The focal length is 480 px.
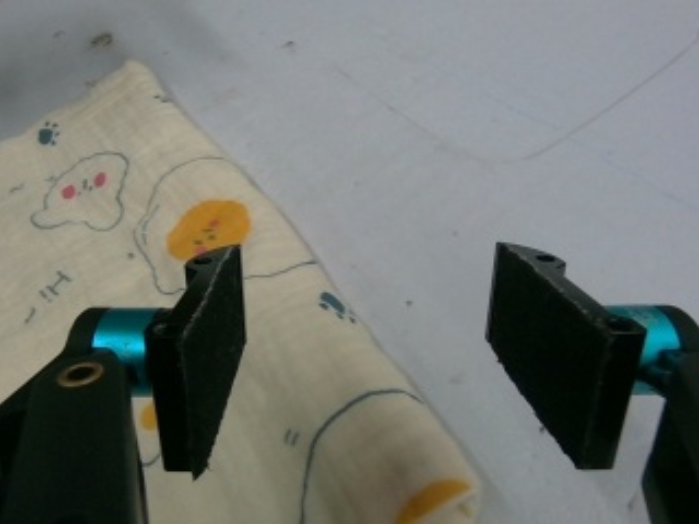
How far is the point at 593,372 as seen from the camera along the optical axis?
0.237 feet

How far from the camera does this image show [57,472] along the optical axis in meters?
0.048

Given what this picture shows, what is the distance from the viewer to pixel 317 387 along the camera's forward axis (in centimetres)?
13.7

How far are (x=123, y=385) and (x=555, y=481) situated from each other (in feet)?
0.400

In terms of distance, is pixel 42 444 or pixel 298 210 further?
pixel 298 210

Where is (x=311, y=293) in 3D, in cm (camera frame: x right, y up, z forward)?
(-1.3, -1.1, 16.0)

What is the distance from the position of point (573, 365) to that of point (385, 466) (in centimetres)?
6.2

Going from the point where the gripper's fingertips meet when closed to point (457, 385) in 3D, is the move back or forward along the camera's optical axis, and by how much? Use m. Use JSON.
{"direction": "forward", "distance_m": 0.042}

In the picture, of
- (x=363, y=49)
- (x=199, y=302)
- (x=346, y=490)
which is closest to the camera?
(x=199, y=302)

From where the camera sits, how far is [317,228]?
0.655 ft

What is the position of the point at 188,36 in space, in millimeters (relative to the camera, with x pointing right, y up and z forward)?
(-109, 153, 313)

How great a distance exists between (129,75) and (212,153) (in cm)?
9.5

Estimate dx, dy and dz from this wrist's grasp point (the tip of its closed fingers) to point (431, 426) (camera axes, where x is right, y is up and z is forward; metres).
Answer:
(0.021, -0.038, 0.017)

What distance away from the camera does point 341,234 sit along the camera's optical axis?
0.642 feet

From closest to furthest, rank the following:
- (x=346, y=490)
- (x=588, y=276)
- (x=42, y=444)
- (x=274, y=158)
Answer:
(x=42, y=444) < (x=346, y=490) < (x=588, y=276) < (x=274, y=158)

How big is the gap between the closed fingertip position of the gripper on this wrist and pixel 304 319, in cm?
4.4

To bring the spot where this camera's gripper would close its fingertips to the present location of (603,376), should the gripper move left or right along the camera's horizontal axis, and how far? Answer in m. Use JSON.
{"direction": "right", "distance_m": 0.035}

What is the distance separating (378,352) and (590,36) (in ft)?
0.655

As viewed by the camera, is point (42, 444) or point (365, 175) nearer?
point (42, 444)

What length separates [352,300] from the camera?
0.583ft

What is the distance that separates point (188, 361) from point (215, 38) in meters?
0.292

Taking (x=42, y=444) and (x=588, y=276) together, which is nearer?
(x=42, y=444)

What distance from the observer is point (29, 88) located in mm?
313

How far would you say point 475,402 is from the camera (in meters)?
0.150

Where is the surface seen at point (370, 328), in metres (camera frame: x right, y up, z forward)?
(0.007, -0.024, 0.170)

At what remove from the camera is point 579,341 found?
0.075 m

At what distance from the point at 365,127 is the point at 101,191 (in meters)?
0.131
